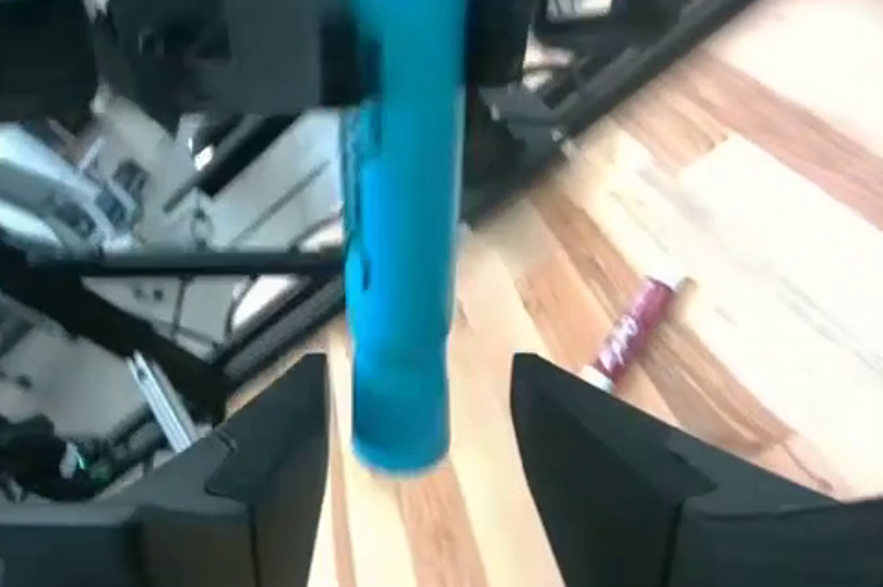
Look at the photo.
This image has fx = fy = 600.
- Would you say the pink marker is left or right of the gripper?
- The answer is right.
- Would the pink marker remain out ahead of the end effector after it moves 3 inches forward? Yes or no?
- yes
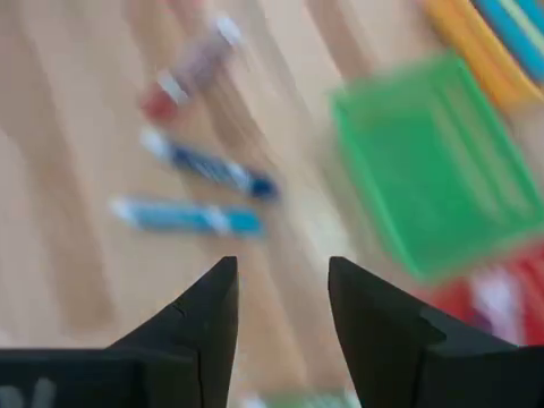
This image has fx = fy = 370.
- Would you say the green basket @ (452, 198) is left or right of the gripper?
- The answer is right.
- Would the light-blue marker @ (147, 214) remain out ahead of the end effector after it moves 10 inches forward? Yes or no?
- no
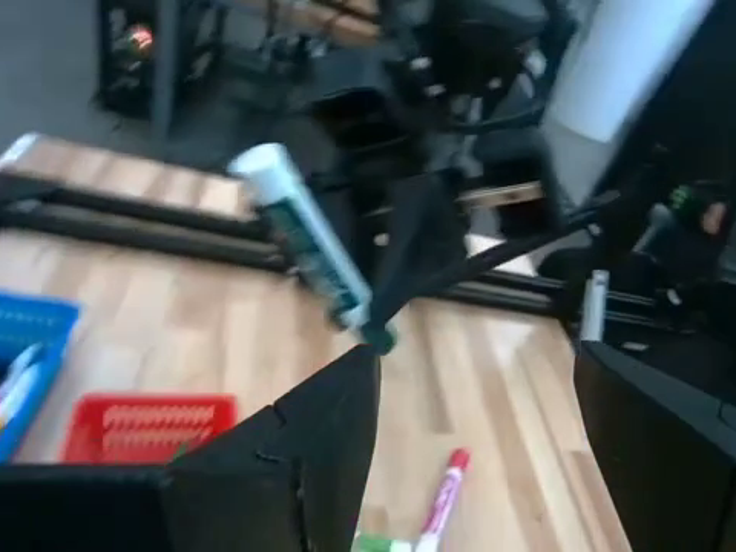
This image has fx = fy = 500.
- Would you say the red basket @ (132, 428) is left or right of the gripper?
- The answer is left.
- Would the red basket remain out ahead of the end effector after it moves 20 inches forward? Yes or no?
- no
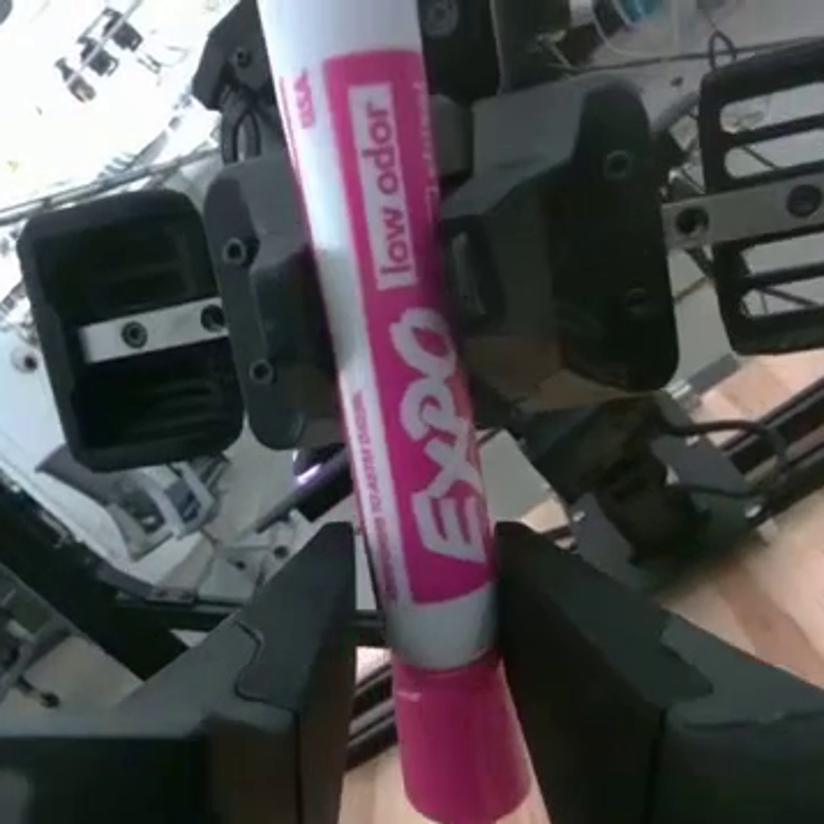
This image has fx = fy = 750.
- Would you say the pink marker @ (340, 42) is left or right of the gripper?
- The answer is left.
